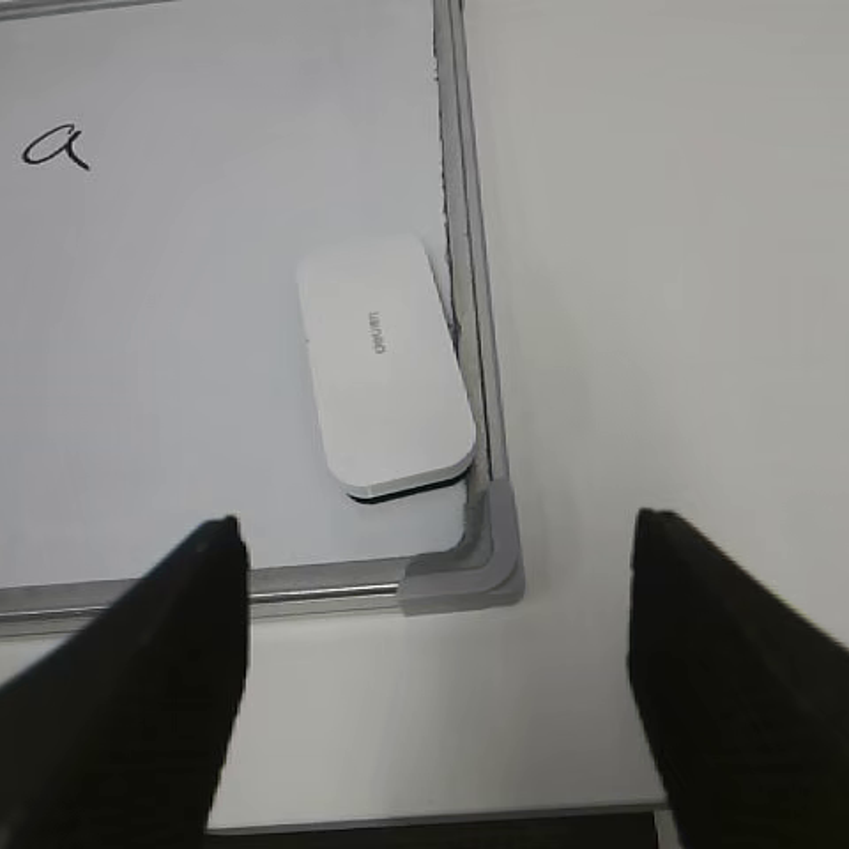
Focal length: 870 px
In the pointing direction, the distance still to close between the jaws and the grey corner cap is 6.7 in.
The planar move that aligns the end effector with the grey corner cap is 0.7 in to the right and 4.9 in down.
